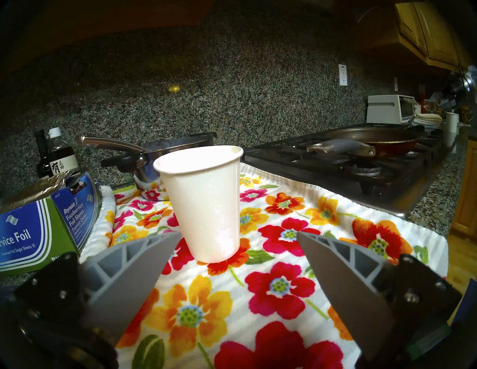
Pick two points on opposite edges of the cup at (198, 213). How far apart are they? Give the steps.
Real size ≈ 12.3 cm
Opposite edges: (198, 147), (198, 261)
Size in pixels = 261 − 147 = 114 px
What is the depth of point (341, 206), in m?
0.210
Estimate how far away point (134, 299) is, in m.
0.071
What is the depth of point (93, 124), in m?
0.459
